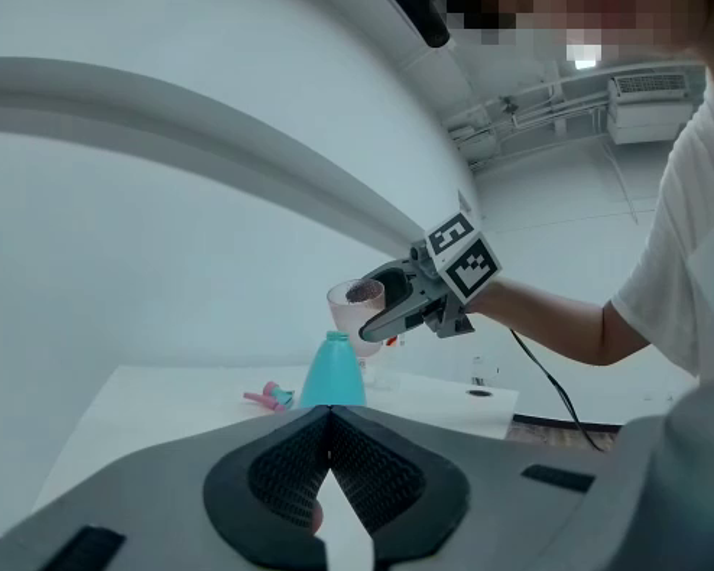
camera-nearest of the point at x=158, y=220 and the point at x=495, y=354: The point at x=158, y=220
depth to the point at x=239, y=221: 640 millimeters
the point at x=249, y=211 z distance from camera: 669 millimeters
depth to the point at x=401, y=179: 1116 millimeters
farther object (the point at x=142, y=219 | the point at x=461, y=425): The point at x=142, y=219
